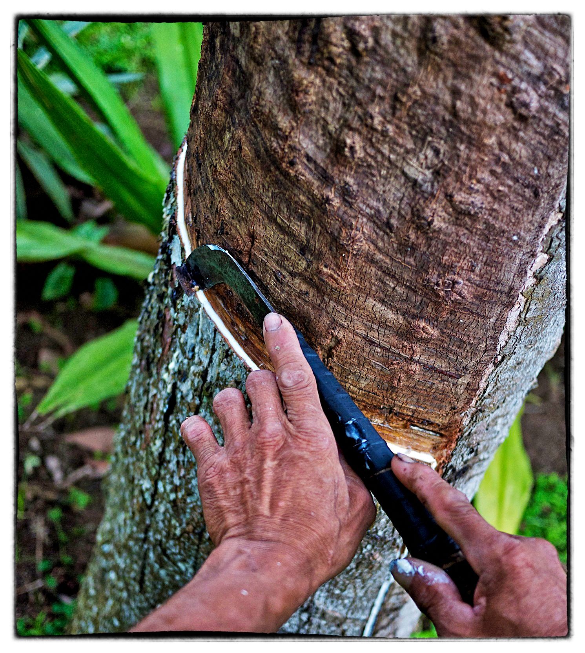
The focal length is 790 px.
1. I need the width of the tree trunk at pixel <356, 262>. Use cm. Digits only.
30.4
